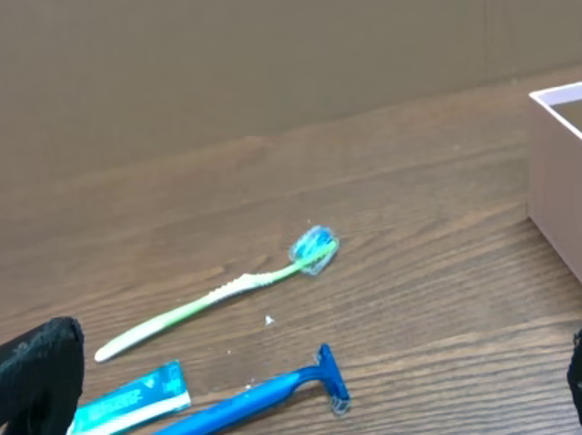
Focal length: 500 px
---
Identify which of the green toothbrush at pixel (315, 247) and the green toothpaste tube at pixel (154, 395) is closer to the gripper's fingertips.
The green toothpaste tube

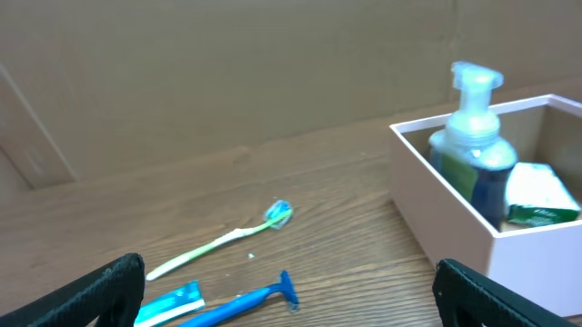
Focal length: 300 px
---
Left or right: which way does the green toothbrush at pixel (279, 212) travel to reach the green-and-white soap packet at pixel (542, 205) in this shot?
Right

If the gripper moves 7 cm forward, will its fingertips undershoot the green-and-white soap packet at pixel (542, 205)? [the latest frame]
Yes

